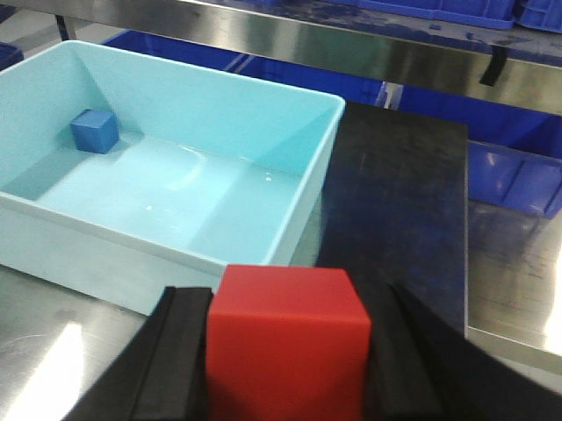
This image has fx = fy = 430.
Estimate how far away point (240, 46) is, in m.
0.623
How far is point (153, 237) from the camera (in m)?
0.401
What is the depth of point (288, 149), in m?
0.469
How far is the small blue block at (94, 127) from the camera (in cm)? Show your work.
Real size ≈ 5.0 cm
Opposite edges: (94, 109), (94, 153)
Size in pixels = 153 - 109 = 44 px
Depth = focal length · real size / size in pixels = 430 · 5.0 / 44 = 48.9 cm
